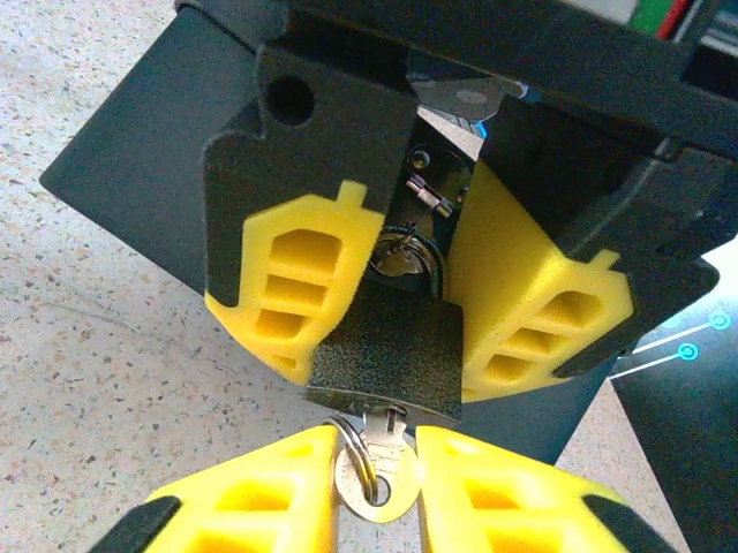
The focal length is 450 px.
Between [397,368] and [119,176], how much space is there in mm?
89

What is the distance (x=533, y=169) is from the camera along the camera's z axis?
0.253ft

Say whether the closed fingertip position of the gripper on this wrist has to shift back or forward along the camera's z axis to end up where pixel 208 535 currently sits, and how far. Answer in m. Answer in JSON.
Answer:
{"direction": "back", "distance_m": 0.034}

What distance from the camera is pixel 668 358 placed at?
0.483 metres

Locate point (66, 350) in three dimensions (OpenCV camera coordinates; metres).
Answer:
(-0.128, 0.029, 0.188)

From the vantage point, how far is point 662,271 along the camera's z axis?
68mm

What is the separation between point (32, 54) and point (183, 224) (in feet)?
0.700

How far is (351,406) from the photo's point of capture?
0.091m

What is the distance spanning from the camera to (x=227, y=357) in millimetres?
232

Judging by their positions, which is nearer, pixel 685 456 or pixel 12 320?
pixel 12 320

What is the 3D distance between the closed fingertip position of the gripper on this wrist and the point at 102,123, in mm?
108

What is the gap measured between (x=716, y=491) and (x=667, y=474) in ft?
0.137

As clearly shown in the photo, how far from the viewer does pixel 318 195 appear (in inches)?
2.45

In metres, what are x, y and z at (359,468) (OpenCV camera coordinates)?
(-0.002, 0.034, 0.083)

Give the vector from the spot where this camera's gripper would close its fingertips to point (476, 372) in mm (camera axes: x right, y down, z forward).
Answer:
(21, -15, 2)

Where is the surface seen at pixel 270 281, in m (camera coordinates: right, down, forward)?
(-0.018, 0.000, 0.080)

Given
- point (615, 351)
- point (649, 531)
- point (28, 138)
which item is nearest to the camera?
point (649, 531)

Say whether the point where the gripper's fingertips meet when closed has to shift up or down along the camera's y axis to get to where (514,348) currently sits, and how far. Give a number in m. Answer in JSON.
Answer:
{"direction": "up", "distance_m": 0.021}

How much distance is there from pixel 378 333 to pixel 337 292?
0.017m

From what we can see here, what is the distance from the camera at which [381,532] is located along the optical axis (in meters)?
0.241

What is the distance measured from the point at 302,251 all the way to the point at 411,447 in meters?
0.045

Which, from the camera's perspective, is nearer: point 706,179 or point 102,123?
point 706,179

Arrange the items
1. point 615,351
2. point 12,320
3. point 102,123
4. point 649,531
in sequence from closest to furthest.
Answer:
point 649,531, point 615,351, point 102,123, point 12,320

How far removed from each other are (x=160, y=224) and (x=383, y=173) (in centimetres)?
8.2

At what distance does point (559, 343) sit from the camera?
3.33 inches

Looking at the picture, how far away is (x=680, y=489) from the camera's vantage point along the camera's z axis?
18.15 inches

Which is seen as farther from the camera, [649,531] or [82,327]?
[82,327]
